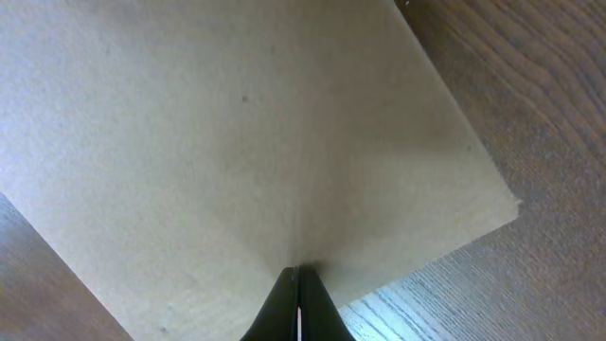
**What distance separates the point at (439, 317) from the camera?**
around 20.4 centimetres

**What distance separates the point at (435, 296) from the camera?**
around 20.1 centimetres

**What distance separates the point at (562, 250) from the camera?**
around 18.1 centimetres

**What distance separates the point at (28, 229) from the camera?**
around 23.8 centimetres

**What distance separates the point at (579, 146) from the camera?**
around 16.5 centimetres

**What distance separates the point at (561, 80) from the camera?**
around 15.9 centimetres

